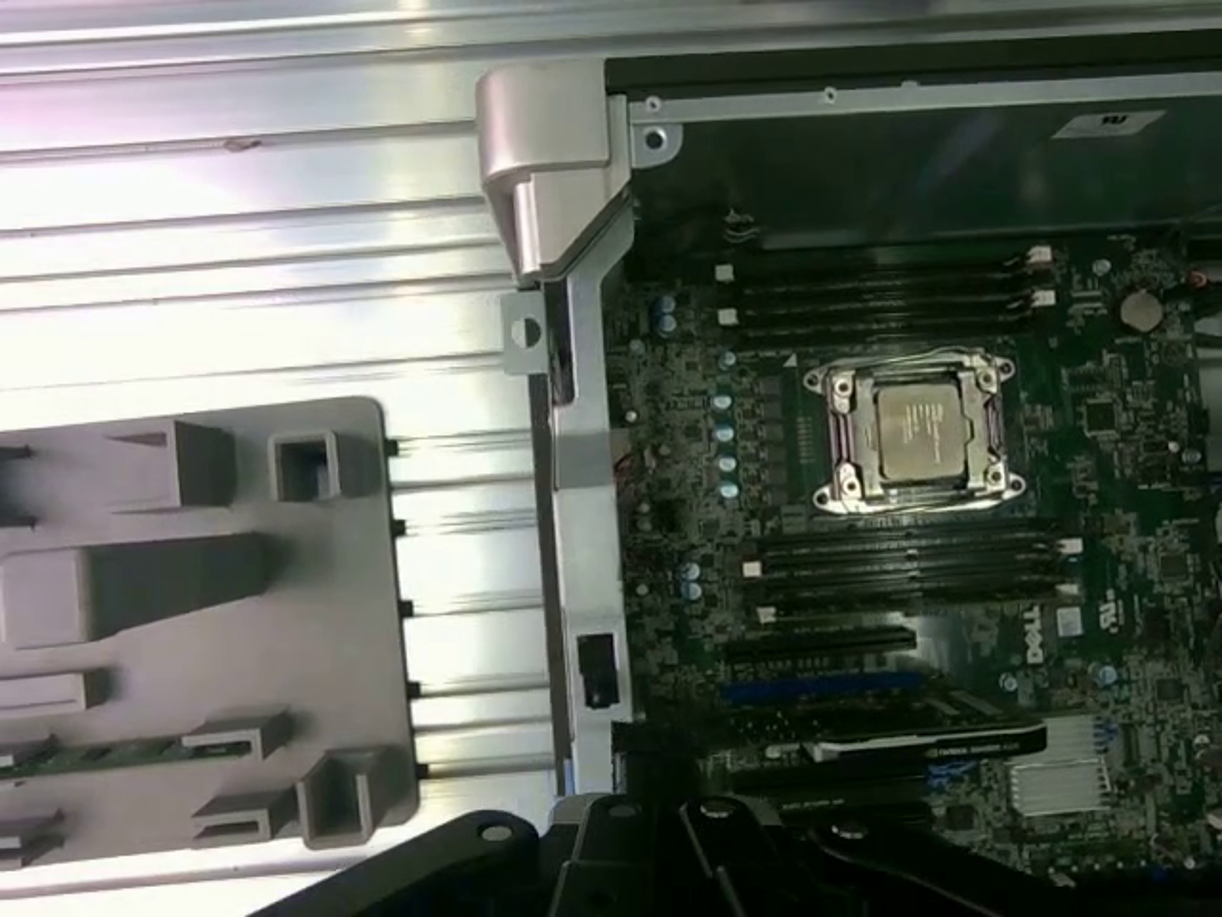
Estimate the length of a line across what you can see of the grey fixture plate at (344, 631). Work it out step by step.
Real size ≈ 19.4 cm
Edge pixels: (179, 416), (210, 848)
Apparent size = √((210 - 179)² + (848 - 416)²) = 433 px
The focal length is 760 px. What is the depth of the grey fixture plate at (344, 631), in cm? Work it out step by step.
Distance = focal length × real size / apparent size = 760 × 19.4 / 433 = 34.1 cm
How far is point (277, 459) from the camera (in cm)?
32.7
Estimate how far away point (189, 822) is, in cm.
35.6
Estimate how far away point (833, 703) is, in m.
0.323
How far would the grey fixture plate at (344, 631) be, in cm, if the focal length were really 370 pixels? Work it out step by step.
Distance = focal length × real size / apparent size = 370 × 19.4 / 433 = 16.6 cm
